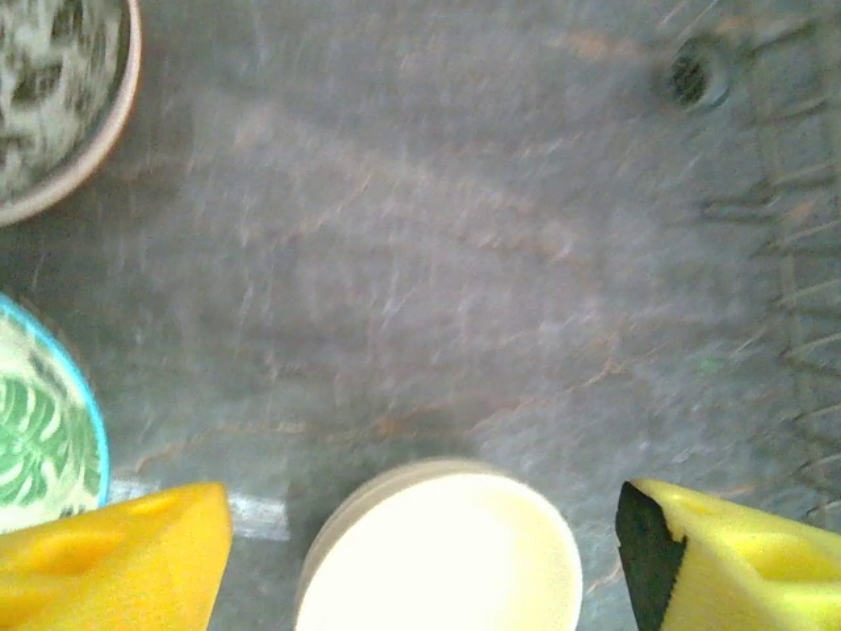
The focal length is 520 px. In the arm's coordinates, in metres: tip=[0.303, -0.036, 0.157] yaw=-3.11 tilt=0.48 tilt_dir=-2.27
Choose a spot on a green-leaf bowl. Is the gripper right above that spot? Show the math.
Green-leaf bowl: at (40, 441)
Going straight down, the gripper lands at: (316, 364)
Gap right in the image ~ -0.098 m
Gap up in the image ~ -0.013 m
Image right, in the arm's axes = (cos(yaw), sin(yaw)) = (cos(-3.11), sin(-3.11)) = (-1.000, -0.032)
Image up, in the arm's axes = (-sin(yaw), cos(yaw)) = (0.032, -1.000)
Move = gap right * image right + gap up * image up = -0.098 * (-1.000, -0.032) + (-0.013) * (0.032, -1.000) = (0.098, 0.016) m
New position = tip + move = (0.303, -0.036) + (0.098, 0.016) = (0.401, -0.020) m
Length of the move = sqrt(0.098**2 + 0.016**2) = 0.099 m
Lined up (within 0.02 m)? 0.099 >= 0.02, so no
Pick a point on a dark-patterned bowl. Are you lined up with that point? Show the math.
Dark-patterned bowl: at (53, 91)
Going straight down, the gripper lands at: (316, 364)
Gap right in the image ~ -0.086 m
Gap up in the image ~ 0.103 m
Image right, in the arm's axes = (cos(yaw), sin(yaw)) = (cos(-3.11), sin(-3.11)) = (-1.000, -0.032)
Image up, in the arm's axes = (-sin(yaw), cos(yaw)) = (0.032, -1.000)
Move = gap right * image right + gap up * image up = -0.086 * (-1.000, -0.032) + 0.103 * (0.032, -1.000) = (0.089, -0.100) m
New position = tip + move = (0.303, -0.036) + (0.089, -0.100) = (0.392, -0.136) m
Length of the move = sqrt(0.089**2 + (-0.100)**2) = 0.134 m
Lined up (within 0.02 m)? 0.134 >= 0.02, so no
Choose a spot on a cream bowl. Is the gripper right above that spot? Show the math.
Cream bowl: at (439, 552)
Going straight down, the gripper lands at: (316, 364)
Gap right in the image ~ 0.054 m
Gap up in the image ~ -0.095 m
Image right, in the arm's axes = (cos(yaw), sin(yaw)) = (cos(-3.11), sin(-3.11)) = (-1.000, -0.032)
Image up, in the arm's axes = (-sin(yaw), cos(yaw)) = (0.032, -1.000)
Move = gap right * image right + gap up * image up = 0.054 * (-1.000, -0.032) + (-0.095) * (0.032, -1.000) = (-0.057, 0.093) m
New position = tip + move = (0.303, -0.036) + (-0.057, 0.093) = (0.246, 0.057) m
Length of the move = sqrt((-0.057)**2 + 0.093**2) = 0.109 m
Lined up (within 0.02 m)? 0.109 >= 0.02, so no
